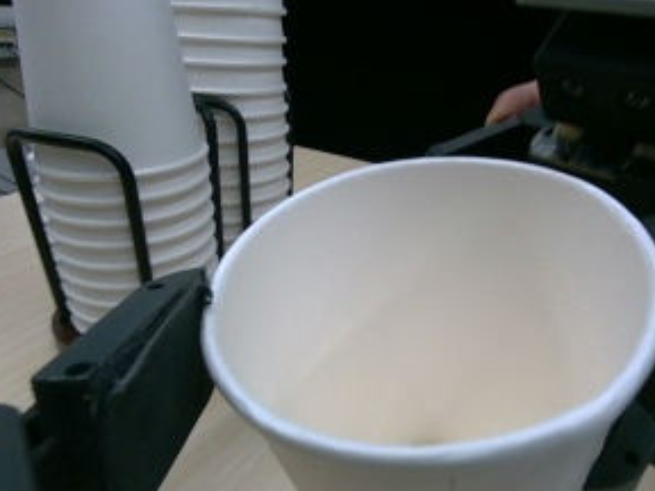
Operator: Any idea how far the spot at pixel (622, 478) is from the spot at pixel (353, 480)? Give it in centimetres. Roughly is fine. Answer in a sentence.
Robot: The actual distance between the spot at pixel (622, 478) and the spot at pixel (353, 480) is close to 7 cm.
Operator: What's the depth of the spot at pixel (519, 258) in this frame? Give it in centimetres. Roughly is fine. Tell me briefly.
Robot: The depth of the spot at pixel (519, 258) is 11 cm.
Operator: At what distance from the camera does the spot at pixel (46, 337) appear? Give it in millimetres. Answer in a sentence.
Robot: The range from the camera to the spot at pixel (46, 337) is 316 mm.
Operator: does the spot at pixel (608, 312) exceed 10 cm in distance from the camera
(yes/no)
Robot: no
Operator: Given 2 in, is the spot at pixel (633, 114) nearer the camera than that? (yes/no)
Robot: no
